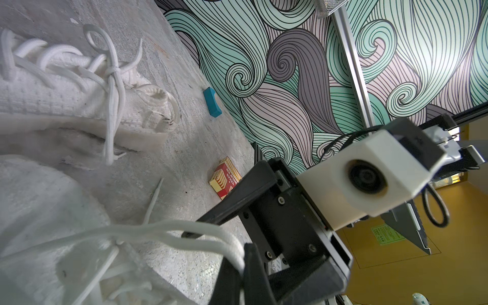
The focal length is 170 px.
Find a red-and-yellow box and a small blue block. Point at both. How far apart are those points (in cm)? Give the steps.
Red-and-yellow box: pixel (226, 177), depth ≈ 36.5 cm
Small blue block: pixel (209, 93), depth ≈ 48.1 cm
Gap across the image ≈ 21.4 cm
Depth gap = 48.1 - 36.5 = 11.6 cm
Distance = √(gap across the image² + depth gap²) = √(21.4² + 11.6²) = 24.3 cm
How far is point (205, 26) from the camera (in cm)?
54.6
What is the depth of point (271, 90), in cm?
64.2
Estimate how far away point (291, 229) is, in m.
0.149
